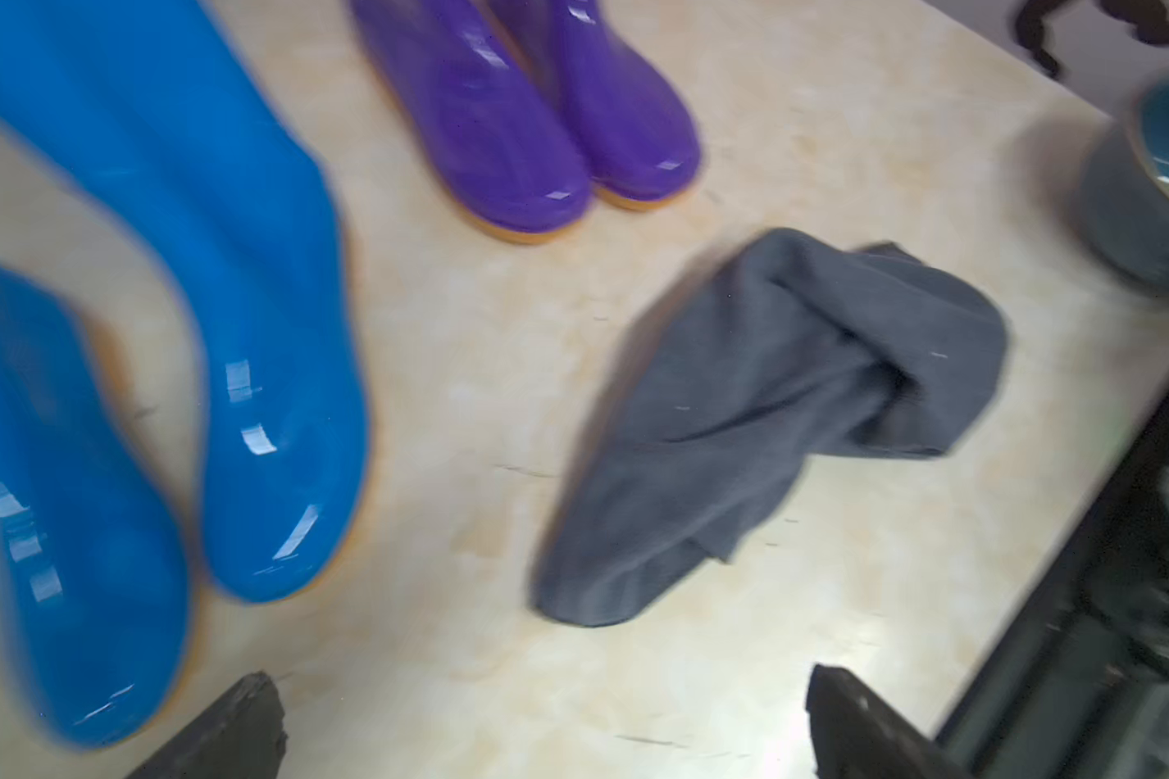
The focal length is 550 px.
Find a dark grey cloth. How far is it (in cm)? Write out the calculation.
Pixel: (831, 351)
Endpoints: (571, 492), (966, 284)
Size in pixels = sqrt((966 - 571)^2 + (492 - 284)^2) = 446 px
Actual size ≈ 24.4 cm
Depth = focal length * actual size / size in pixels = 550 * 24.4 / 446 = 30.1 cm
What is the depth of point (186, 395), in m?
0.330
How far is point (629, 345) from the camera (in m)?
0.346
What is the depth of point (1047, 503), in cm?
31.2
